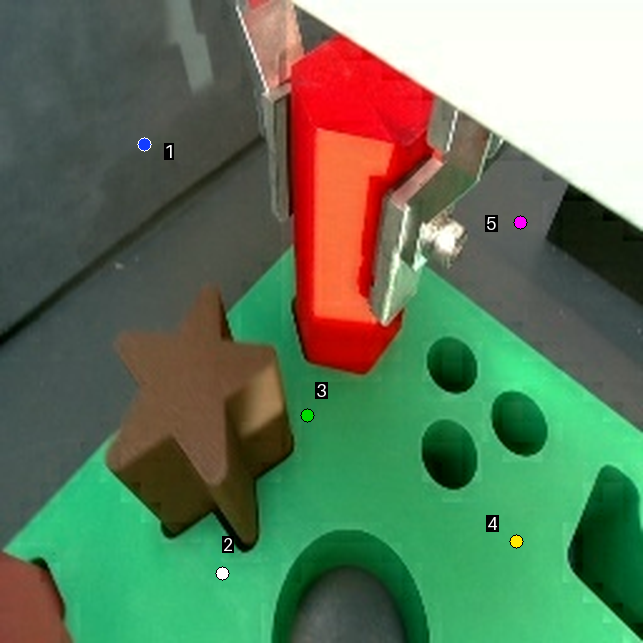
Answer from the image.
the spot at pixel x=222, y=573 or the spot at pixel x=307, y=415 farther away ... The spot at pixel x=307, y=415.
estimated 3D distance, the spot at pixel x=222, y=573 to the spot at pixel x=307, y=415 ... 6cm.
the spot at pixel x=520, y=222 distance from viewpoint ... 28cm.
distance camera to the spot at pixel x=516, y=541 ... 14cm.
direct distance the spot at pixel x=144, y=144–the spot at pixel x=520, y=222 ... 28cm.
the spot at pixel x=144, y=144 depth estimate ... 29cm.
